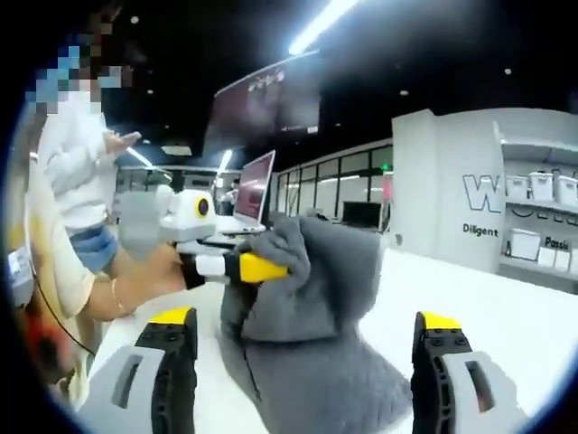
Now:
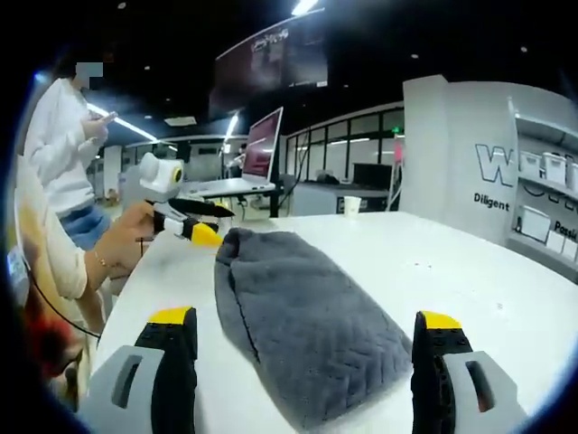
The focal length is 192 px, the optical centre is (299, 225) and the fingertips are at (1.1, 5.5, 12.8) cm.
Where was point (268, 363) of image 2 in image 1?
[270, 403]
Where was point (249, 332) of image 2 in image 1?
[252, 375]
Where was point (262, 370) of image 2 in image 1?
[263, 408]
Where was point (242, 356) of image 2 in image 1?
[243, 393]
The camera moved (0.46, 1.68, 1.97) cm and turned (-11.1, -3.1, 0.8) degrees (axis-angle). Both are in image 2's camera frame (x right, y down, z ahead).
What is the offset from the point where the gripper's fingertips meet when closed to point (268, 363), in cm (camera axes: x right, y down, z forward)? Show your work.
In image 1: (270, 403)
Lens distortion: too large to triangulate
Depth by eye ≈ 14.7 cm
Right of the camera ≈ -3.0 cm
Down from the camera ≈ 13.3 cm
Offset = (right, down, depth) - fingertips = (-3.0, 13.3, 14.7) - (1.1, 5.5, 12.8) = (-4.1, 7.8, 1.9) cm
Would the fingertips close on that exact spot? no
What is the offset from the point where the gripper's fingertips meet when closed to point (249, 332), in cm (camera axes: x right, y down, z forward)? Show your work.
In image 1: (252, 375)
Lens distortion: too large to triangulate
Depth by eye ≈ 18.2 cm
Right of the camera ≈ -5.5 cm
Down from the camera ≈ 11.7 cm
Offset = (right, down, depth) - fingertips = (-5.5, 11.7, 18.2) - (1.1, 5.5, 12.8) = (-6.6, 6.2, 5.4) cm
Would the fingertips close on that exact spot? no
